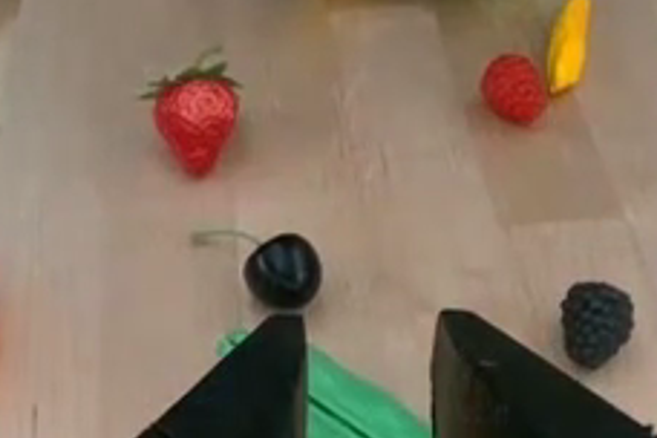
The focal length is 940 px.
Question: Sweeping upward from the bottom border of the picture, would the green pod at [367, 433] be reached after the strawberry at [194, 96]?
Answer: No

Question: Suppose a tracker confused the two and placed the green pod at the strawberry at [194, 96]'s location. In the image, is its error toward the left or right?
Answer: Left

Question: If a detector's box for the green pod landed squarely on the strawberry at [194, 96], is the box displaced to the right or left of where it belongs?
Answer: Left

